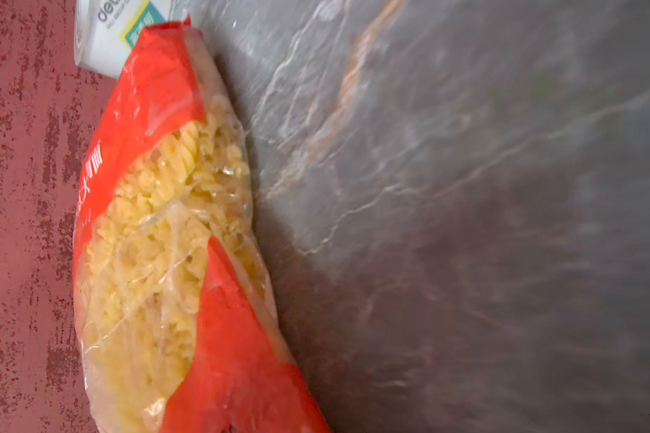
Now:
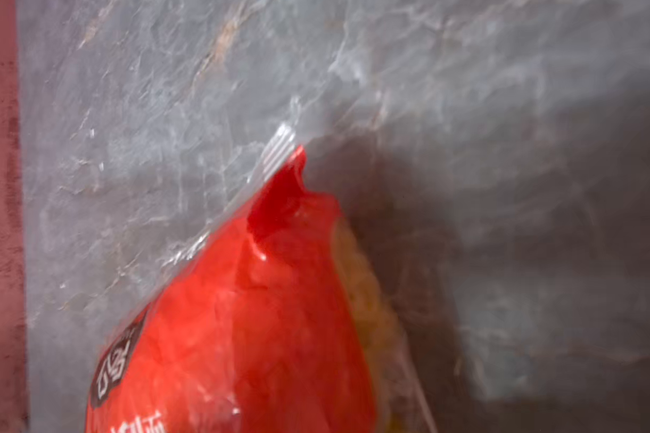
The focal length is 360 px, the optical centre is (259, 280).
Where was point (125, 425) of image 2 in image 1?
moved
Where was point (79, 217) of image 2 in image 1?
out of view
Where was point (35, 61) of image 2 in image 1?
hidden
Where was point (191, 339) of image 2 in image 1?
moved
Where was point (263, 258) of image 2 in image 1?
moved
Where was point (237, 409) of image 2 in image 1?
moved
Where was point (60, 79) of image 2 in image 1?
hidden
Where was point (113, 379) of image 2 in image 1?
moved
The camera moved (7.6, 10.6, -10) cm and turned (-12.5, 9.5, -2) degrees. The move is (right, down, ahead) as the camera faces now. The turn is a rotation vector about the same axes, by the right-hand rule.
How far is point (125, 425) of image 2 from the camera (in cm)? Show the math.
Same point in image 1: it moved, so can't triangulate
Estimated depth: about 10.5 cm
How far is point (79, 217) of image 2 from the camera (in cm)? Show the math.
Same point in image 1: out of view, so can't triangulate
Estimated depth: about 29.1 cm
